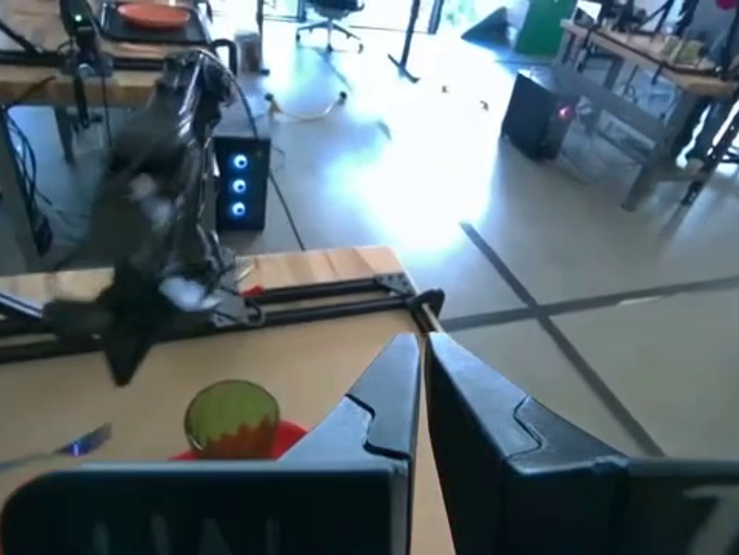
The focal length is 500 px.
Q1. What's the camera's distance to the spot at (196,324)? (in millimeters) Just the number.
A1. 761

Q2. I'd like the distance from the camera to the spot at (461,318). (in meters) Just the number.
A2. 2.557

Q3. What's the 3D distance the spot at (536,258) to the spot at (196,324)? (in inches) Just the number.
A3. 106.6

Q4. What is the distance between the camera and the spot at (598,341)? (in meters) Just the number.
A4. 2.561

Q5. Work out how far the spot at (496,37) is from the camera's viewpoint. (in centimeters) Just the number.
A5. 589.1

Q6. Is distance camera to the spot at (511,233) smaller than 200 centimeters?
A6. no

